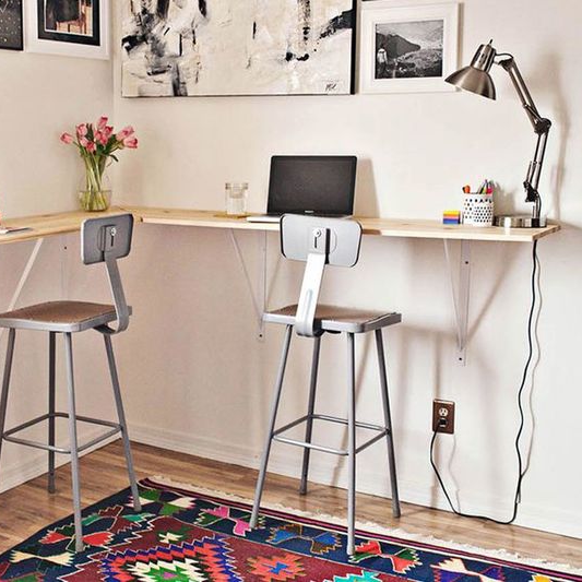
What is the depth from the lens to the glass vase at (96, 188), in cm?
389.8
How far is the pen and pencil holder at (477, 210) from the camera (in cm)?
318.4
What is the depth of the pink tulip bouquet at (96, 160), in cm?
385.4
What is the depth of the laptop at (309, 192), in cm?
359.2
